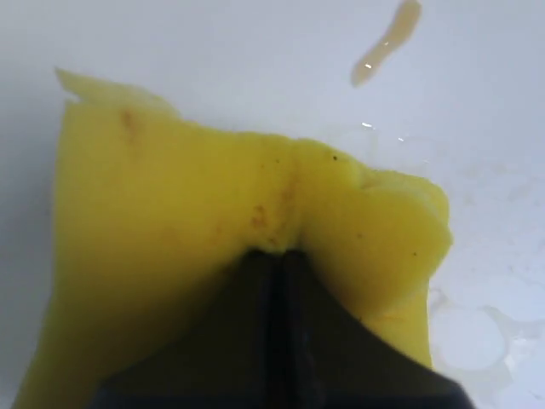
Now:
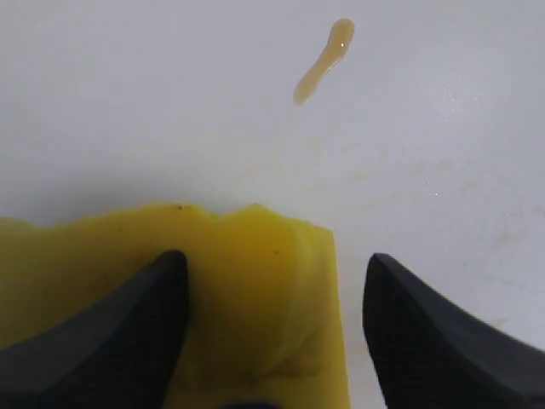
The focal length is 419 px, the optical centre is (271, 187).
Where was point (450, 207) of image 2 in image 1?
[491, 198]
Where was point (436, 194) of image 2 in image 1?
[478, 184]
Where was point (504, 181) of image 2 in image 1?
[541, 176]
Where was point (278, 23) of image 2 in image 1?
out of view
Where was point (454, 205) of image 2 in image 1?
[494, 197]
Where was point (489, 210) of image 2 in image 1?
[526, 204]
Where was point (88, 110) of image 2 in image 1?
[75, 42]
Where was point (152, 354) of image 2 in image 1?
on the gripper
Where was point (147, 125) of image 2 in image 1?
[157, 72]
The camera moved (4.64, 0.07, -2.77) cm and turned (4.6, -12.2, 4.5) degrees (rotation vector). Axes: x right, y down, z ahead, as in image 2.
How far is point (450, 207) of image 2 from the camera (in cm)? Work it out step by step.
Match in image 1: (491, 198)
Lens distortion: small
Without the rotation = (491, 198) rotated by (-4.6, 12.2, -4.5) degrees = (624, 212)
Disparity in x = 624 − 450 = 174 px
Pixels from centre = 624 − 271 = 353 px
Depth = (focal length × move right − pixels from centre × move ahead) / disparity = (419 × 4.64 − 353 × (-2.77)) / 174 = (1944.16 − (-977.81)) / 174 = 2921.97 / 174 = 16.8 cm
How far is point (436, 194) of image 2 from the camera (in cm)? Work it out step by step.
Match in image 1: (478, 184)
Lens distortion: small
Without the rotation = (478, 184) rotated by (-4.6, 12.2, -4.5) degrees = (605, 197)
Disparity in x = 605 − 436 = 169 px
Pixels from centre = 605 − 271 = 334 px
Depth = (focal length × move right − pixels from centre × move ahead) / disparity = (419 × 4.64 − 334 × (-2.77)) / 169 = (1944.16 − (-925.18)) / 169 = 2869.34 / 169 = 17.0 cm
